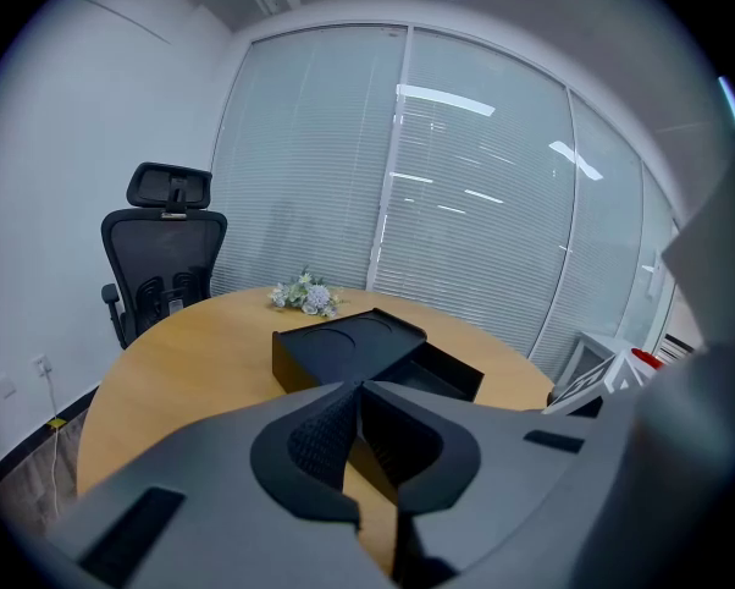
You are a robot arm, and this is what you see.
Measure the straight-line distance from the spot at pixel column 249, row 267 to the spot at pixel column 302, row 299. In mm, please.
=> 677mm
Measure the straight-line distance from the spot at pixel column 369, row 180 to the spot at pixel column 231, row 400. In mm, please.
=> 875mm
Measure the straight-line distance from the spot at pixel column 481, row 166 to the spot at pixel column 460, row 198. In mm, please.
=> 194mm
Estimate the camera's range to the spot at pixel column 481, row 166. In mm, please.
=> 674mm
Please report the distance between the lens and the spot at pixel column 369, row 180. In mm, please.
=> 745mm
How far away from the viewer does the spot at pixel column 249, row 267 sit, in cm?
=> 90cm
